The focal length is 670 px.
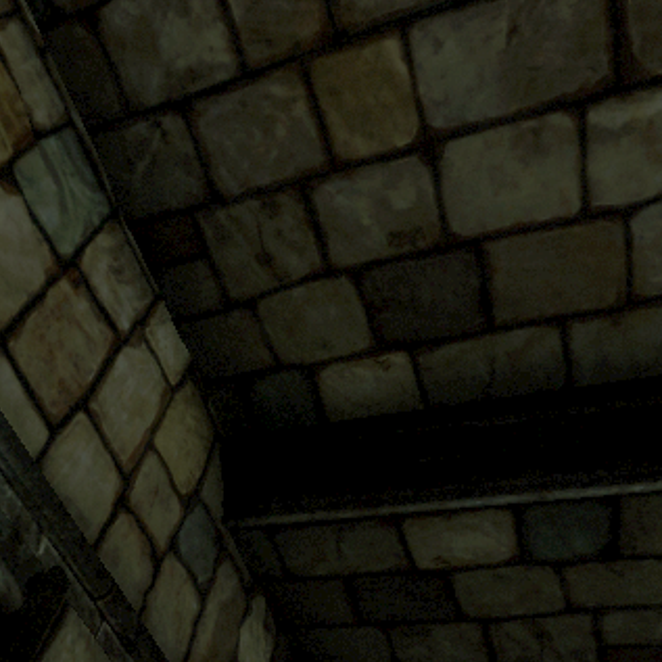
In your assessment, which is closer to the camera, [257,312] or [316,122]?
[316,122]

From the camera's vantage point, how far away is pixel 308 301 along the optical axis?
2.65 m

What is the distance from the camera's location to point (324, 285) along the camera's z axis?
8.55ft

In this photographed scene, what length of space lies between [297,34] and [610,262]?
1.29 meters

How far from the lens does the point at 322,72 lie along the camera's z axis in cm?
222

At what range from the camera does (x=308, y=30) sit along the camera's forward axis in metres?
2.16

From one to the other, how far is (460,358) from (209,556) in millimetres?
1301

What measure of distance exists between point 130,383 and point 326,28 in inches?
52.5

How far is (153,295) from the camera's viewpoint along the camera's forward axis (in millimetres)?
2649

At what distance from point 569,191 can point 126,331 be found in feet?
5.17

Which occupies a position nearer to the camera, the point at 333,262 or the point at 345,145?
the point at 345,145

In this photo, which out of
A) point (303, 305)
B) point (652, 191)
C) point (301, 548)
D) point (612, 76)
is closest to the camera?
point (612, 76)

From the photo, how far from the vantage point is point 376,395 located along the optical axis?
284 centimetres

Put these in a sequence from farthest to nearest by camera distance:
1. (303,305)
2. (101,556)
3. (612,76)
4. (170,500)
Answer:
1. (303,305)
2. (170,500)
3. (612,76)
4. (101,556)

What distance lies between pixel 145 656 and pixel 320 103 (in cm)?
189

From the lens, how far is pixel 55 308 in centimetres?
202

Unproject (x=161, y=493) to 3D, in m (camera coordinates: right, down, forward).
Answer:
(-0.64, 0.62, 2.41)

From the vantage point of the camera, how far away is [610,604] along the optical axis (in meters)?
2.85

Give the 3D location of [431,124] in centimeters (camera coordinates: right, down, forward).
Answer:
(30, -65, 227)

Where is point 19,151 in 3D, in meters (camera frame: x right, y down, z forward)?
(-0.97, -0.55, 2.01)

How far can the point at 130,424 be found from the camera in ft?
7.52

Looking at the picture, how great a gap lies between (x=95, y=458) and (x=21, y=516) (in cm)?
40
